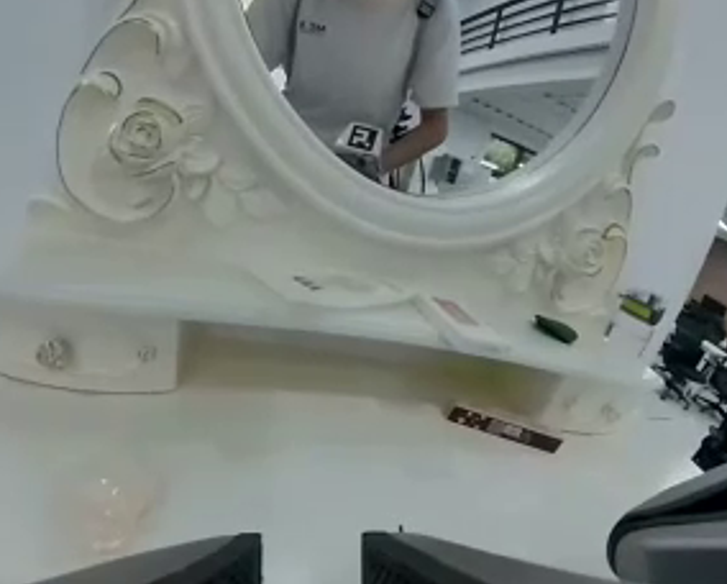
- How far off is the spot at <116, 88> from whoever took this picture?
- 11.0 inches
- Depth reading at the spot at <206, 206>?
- 13.5 inches
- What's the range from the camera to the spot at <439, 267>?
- 16.9 inches
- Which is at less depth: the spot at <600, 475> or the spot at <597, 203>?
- the spot at <600, 475>
